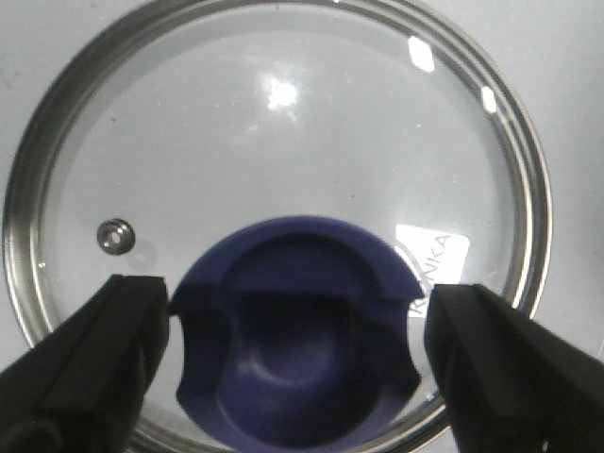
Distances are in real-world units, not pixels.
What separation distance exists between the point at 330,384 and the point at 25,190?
4.24 inches

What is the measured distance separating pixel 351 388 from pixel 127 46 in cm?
11.4

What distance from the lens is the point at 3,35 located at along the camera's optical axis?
13.6cm

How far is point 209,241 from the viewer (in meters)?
0.16

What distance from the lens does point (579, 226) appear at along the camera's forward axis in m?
0.17

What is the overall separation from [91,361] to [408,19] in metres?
0.13

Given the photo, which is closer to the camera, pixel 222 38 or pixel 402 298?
pixel 402 298

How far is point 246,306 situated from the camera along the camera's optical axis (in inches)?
4.28

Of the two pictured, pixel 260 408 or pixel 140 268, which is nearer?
pixel 260 408

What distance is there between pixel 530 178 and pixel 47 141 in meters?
0.15

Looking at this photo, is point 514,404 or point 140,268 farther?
point 140,268

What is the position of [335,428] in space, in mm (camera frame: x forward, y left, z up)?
(111, -8, -53)

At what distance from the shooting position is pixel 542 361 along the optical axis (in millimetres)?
77

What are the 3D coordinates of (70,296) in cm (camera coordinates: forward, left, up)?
(15.5, 7.7, -3.0)

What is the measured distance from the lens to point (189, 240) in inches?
6.10

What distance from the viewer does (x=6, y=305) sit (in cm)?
15.4

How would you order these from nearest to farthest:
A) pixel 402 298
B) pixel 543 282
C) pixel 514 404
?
pixel 514 404
pixel 402 298
pixel 543 282

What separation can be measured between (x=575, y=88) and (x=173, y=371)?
0.554 feet

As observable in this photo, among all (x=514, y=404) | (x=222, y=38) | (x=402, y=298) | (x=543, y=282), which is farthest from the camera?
(x=543, y=282)

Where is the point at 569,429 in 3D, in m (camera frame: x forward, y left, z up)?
(0.068, -0.039, -0.033)

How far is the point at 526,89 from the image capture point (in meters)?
0.15

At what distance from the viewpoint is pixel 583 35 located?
150mm

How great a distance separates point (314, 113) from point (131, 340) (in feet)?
0.30
